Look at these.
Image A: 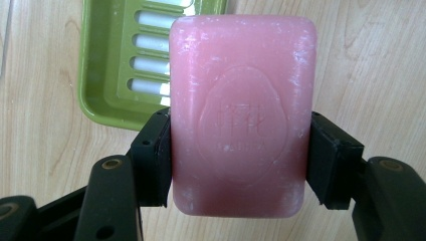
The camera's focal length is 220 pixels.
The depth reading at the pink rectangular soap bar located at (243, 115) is 6.9 cm.
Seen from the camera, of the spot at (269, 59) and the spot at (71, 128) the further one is the spot at (71, 128).
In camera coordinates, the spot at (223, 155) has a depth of 7.2 cm.
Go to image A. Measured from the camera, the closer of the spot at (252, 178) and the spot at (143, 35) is the spot at (252, 178).
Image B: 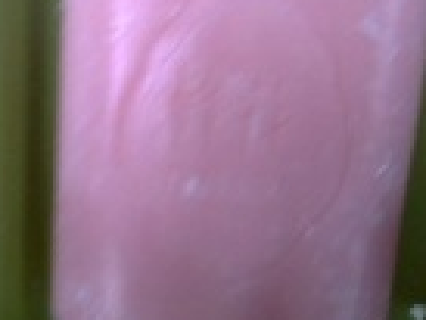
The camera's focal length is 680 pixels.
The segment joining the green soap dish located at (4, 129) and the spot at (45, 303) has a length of 3.7 cm.
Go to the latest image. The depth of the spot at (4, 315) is 11.5 cm.
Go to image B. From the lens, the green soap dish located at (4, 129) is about 10.8 cm away.
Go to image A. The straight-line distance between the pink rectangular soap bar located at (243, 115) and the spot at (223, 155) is 1.5 cm.
